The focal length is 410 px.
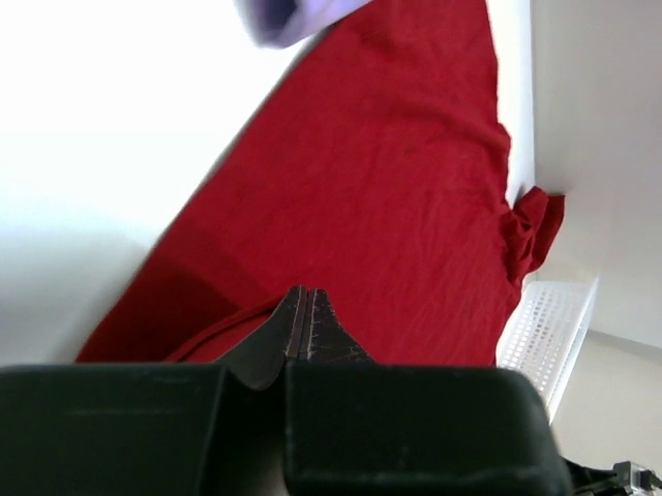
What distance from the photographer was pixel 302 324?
105 millimetres

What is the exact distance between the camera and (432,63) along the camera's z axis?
296mm

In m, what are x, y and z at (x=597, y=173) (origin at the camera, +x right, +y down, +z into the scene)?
(0.376, -0.108, 0.551)

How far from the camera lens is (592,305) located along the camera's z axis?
80.2cm

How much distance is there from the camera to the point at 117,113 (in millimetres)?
148

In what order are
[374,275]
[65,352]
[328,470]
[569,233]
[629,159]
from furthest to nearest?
1. [569,233]
2. [629,159]
3. [374,275]
4. [65,352]
5. [328,470]

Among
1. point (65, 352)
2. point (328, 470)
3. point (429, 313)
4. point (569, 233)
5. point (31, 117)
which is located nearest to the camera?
point (328, 470)

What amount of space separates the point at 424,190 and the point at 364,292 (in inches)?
4.05

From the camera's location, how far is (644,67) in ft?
1.380

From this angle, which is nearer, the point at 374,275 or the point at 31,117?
the point at 31,117

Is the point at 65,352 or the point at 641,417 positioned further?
the point at 641,417

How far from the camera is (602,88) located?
458 millimetres

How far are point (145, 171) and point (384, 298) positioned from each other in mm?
231

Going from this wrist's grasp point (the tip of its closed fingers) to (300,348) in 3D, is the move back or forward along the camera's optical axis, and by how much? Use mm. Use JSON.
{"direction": "back", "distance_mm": 60}

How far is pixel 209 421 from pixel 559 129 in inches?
24.06

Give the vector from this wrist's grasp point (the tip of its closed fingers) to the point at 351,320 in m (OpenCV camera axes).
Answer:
(0.027, 0.036, 0.164)

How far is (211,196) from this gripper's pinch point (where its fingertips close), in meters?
0.074

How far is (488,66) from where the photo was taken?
0.361 m

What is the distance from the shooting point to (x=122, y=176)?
15.6 centimetres

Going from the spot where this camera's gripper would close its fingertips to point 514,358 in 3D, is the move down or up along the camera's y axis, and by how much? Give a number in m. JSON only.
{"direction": "down", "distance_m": 0.173}

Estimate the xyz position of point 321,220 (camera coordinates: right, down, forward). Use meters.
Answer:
(-0.001, -0.019, 0.253)

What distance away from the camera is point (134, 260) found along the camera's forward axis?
0.169 meters

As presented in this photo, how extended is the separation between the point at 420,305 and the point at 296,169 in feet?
0.771

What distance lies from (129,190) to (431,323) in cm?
35.8

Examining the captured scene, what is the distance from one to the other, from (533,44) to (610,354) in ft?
2.477

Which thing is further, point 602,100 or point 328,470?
point 602,100

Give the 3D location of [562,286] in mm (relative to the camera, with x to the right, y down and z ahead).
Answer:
(437, 64, 736)
